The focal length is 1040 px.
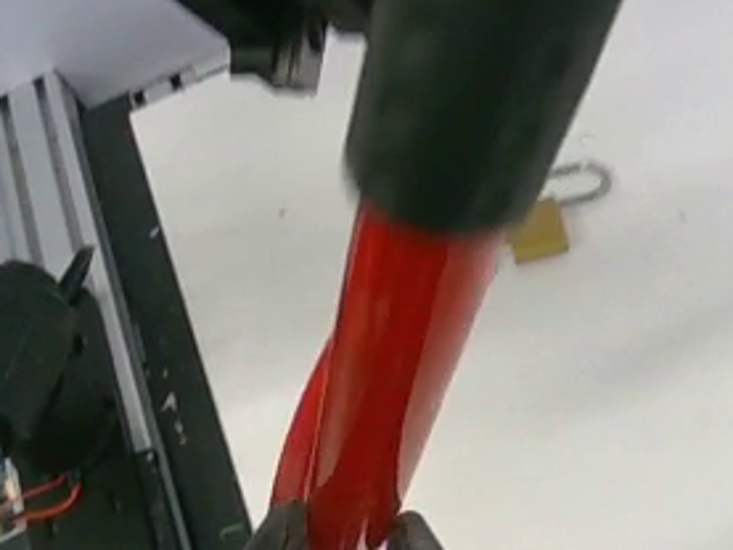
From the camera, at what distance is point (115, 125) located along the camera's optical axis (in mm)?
747

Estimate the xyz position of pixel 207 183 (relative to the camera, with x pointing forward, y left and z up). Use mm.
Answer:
(691, 104, 58)

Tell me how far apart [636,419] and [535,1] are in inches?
19.09

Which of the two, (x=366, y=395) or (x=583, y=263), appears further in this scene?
(x=583, y=263)

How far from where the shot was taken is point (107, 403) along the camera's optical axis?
0.599 m

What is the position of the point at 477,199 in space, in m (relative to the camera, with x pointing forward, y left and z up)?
(0.089, -0.009, 0.006)

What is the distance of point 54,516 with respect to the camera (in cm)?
57.4

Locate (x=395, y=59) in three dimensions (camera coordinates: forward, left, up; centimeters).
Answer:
(8.3, -0.2, 1.6)

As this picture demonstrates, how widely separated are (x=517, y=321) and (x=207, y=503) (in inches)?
7.94

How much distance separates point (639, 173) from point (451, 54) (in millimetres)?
557

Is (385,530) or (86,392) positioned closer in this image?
(385,530)

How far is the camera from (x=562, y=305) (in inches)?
22.84

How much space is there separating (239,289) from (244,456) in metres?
0.112

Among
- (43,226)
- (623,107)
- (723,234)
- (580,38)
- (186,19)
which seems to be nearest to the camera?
(580,38)

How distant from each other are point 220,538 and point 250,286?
15.6cm

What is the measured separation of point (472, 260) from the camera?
0.310 feet

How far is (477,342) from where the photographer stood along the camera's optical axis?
0.580 m

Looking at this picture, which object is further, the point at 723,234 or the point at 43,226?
the point at 43,226

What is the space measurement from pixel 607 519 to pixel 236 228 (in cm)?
29.7

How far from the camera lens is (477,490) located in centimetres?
53.4

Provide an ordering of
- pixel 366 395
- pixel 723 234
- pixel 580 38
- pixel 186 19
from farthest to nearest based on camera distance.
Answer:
pixel 186 19 → pixel 723 234 → pixel 366 395 → pixel 580 38

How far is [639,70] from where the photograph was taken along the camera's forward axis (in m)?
0.655

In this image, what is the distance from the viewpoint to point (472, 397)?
563 millimetres
